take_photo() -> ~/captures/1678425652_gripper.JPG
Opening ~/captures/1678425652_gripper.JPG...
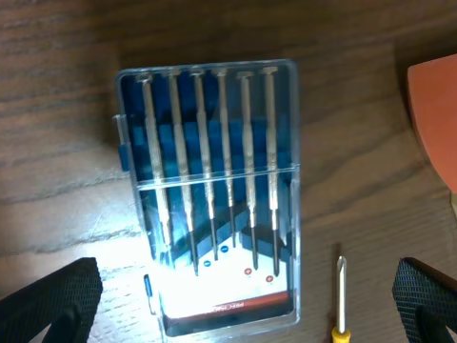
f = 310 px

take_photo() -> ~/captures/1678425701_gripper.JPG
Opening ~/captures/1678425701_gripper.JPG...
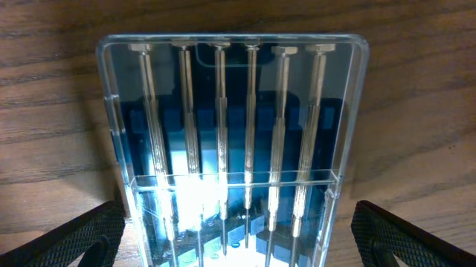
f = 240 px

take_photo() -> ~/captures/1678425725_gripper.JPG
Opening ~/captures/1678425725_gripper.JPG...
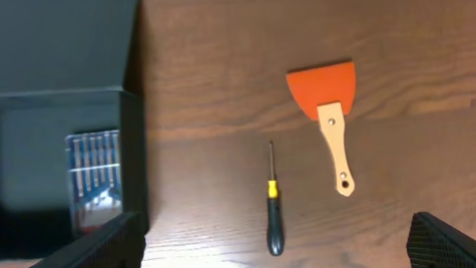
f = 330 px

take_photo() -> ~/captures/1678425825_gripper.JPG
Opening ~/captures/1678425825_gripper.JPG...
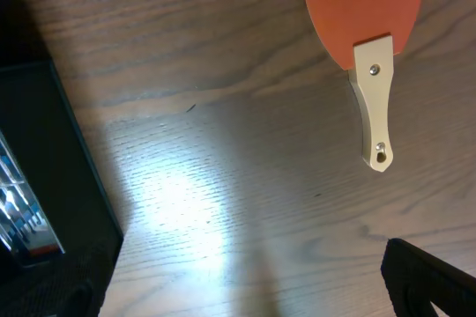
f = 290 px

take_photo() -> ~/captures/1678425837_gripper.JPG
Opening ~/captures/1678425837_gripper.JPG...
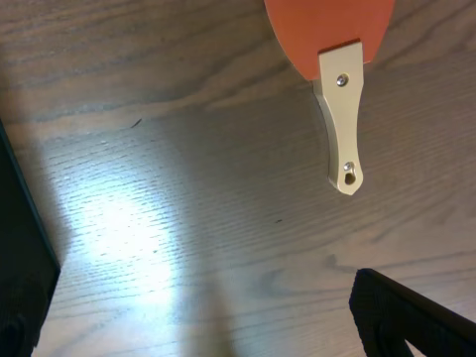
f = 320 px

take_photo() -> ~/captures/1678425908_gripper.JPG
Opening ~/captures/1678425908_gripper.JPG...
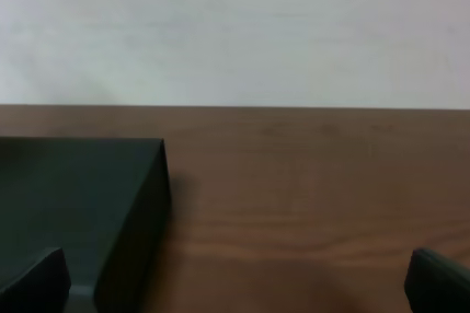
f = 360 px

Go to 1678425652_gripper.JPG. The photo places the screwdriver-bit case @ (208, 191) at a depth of 13.8 cm.
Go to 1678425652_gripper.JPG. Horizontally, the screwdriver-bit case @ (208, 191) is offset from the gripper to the left.
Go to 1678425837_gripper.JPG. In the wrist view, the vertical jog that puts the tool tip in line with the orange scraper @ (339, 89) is 3.0 cm up.
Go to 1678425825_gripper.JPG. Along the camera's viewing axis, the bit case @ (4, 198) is 24.8 cm out.
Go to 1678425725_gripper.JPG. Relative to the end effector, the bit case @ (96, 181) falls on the left.
